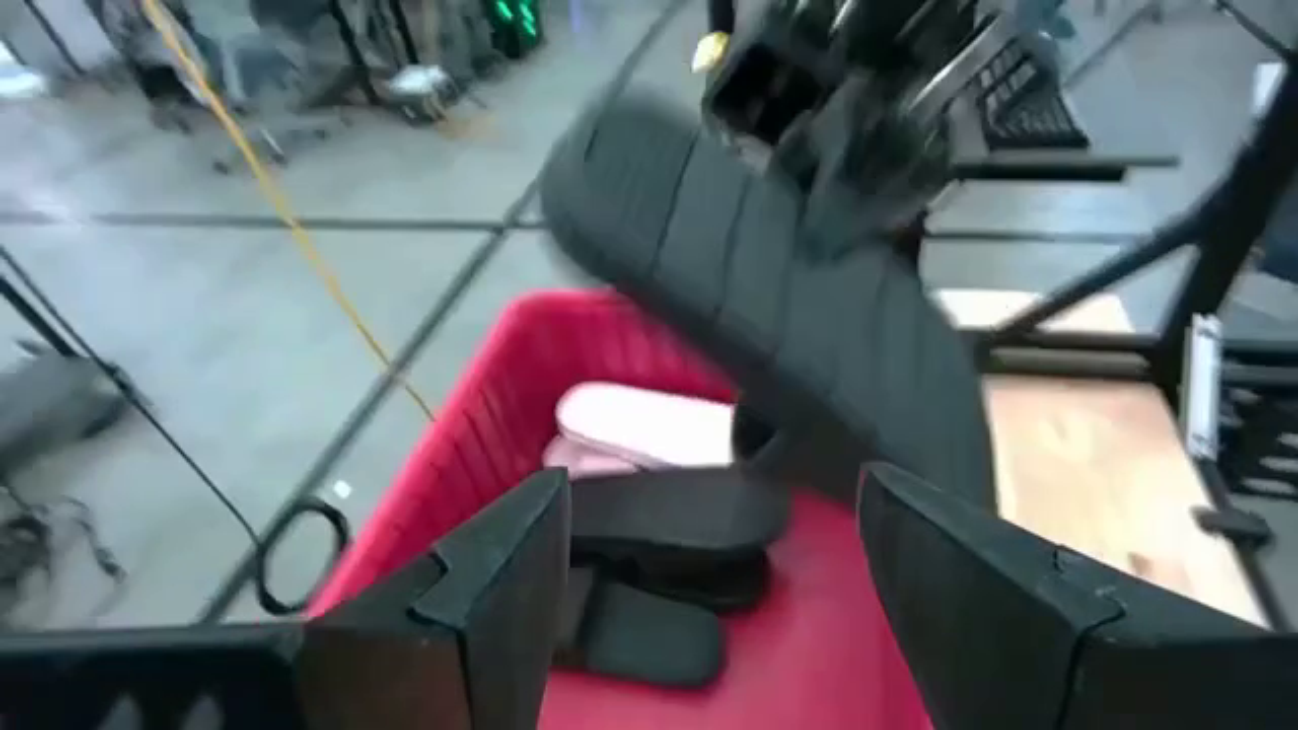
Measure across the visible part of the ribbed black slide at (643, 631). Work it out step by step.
Physical size ~ 7.7 cm
Opposite edges: (634, 681), (651, 595)
Size in the image = sqrt((651 - 634)**2 + (681 - 595)**2) = 88 px
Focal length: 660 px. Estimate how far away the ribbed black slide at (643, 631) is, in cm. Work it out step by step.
Distance = focal length * physical size / size in the image = 660 * 7.7 / 88 = 57.8 cm
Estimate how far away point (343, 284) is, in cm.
290.2
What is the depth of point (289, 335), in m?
2.649
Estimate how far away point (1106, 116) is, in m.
1.191
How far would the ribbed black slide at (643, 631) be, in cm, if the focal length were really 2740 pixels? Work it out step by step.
Distance = focal length * physical size / size in the image = 2740 * 7.7 / 88 = 239.8 cm
